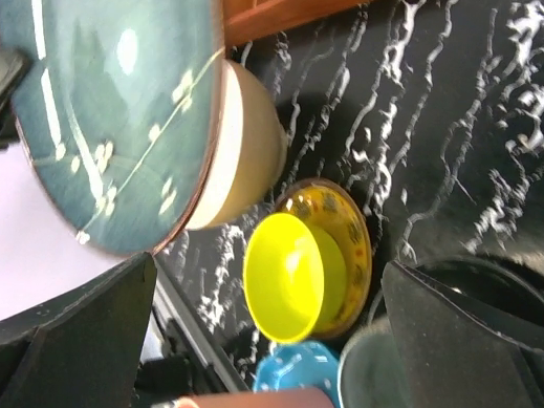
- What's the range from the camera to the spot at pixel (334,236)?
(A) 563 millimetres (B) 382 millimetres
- B
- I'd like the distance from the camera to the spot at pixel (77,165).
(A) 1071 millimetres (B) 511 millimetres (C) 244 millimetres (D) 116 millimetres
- C
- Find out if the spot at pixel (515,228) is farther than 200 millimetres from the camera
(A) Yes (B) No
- A
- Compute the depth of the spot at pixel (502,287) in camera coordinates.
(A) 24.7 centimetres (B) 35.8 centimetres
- A
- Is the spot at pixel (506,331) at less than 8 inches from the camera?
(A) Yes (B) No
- A
